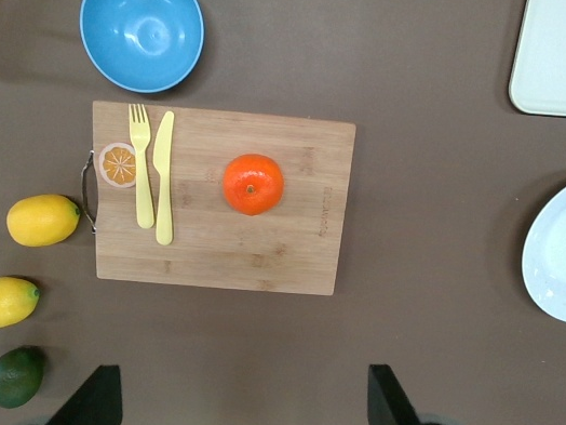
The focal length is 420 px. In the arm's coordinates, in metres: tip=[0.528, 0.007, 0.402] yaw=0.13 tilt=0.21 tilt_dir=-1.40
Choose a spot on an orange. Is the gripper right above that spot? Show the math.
Orange: pixel (253, 178)
Going straight down, the gripper lands at: (260, 183)
Error right in the picture ≈ -0.008 m
Error up in the picture ≈ 0.006 m
Picture right, in the arm's axes = (cos(yaw), sin(yaw)) = (cos(0.13), sin(0.13)) = (0.992, 0.130)
Picture up, in the arm's axes = (-sin(yaw), cos(yaw)) = (-0.130, 0.992)
Move = error right × picture right + error up × picture up = -0.008 × (0.992, 0.130) + 0.006 × (-0.130, 0.992) = (-0.009, 0.005) m
Goal = tip + move = (0.528, 0.007) + (-0.009, 0.005) = (0.519, 0.012) m
Length of the move = √((-0.009)² + 0.005²) = 0.010 m
Lined up (within 0.02 m)? 0.010 < 0.02, so yes
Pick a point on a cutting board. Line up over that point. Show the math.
Cutting board: pixel (282, 249)
Going straight down, the gripper lands at: (260, 183)
Error right in the picture ≈ 0.026 m
Error up in the picture ≈ -0.104 m
Picture right, in the arm's axes = (cos(yaw), sin(yaw)) = (cos(0.13), sin(0.13)) = (0.992, 0.130)
Picture up, in the arm's axes = (-sin(yaw), cos(yaw)) = (-0.130, 0.992)
Move = error right × picture right + error up × picture up = 0.026 × (0.992, 0.130) + (-0.104) × (-0.130, 0.992) = (0.039, -0.100) m
Goal = tip + move = (0.528, 0.007) + (0.039, -0.100) = (0.567, -0.093) m
Length of the move = √(0.039² + (-0.100)²) = 0.107 m
Already lined up (within 0.02 m)? 0.107 ≥ 0.02, so no
